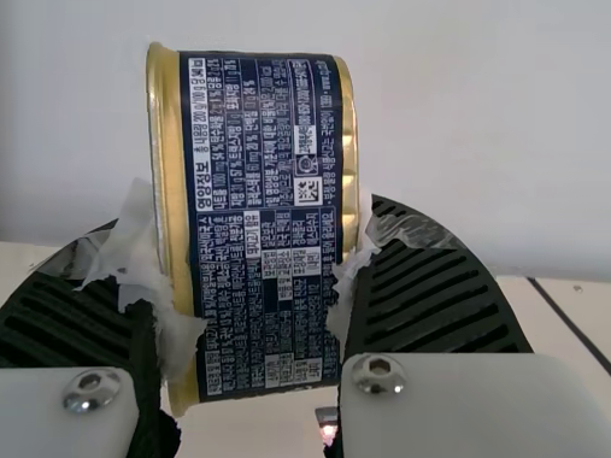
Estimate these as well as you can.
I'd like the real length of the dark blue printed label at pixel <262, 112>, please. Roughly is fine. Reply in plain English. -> It's about 79mm long.
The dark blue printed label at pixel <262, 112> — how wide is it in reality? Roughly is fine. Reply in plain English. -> About 34mm.
